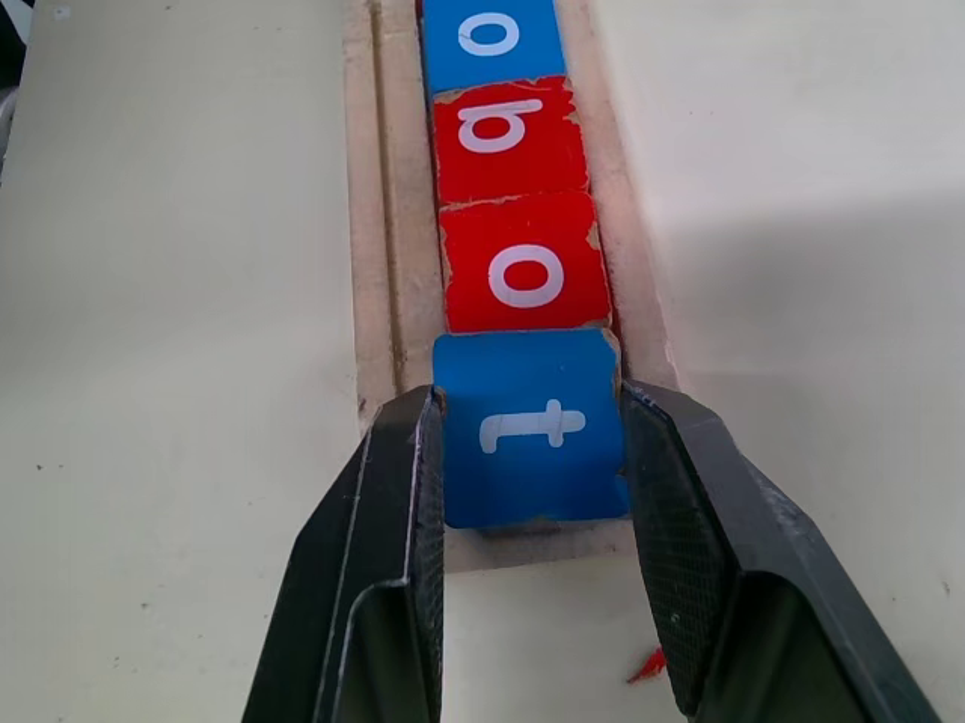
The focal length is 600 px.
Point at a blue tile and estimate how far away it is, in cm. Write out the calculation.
Position in the image: (534, 433)
Endpoints: (523, 332), (536, 517)
Size in the image = √((536 − 523)² + (517 − 332)²) = 185 px
Real size ≈ 3.0 cm
Depth = focal length × real size ÷ size in the image = 600 × 3.0 ÷ 185 = 9.7 cm
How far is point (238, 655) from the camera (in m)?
0.107
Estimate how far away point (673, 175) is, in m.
0.135
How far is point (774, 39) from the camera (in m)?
0.146
